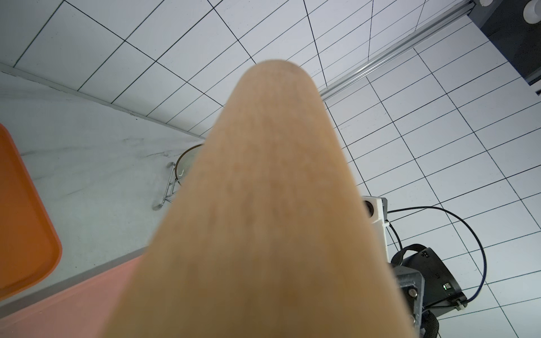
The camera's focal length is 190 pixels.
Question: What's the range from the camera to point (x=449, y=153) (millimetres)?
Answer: About 640 millimetres

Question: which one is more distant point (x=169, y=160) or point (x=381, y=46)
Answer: Point (x=381, y=46)

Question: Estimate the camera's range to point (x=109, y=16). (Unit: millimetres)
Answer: About 302 millimetres

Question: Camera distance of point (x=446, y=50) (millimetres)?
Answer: About 672 millimetres

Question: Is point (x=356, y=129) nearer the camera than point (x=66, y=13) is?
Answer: No

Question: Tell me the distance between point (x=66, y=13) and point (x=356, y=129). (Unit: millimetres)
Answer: About 780 millimetres

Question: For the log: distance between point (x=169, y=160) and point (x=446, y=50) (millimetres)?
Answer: About 986 millimetres

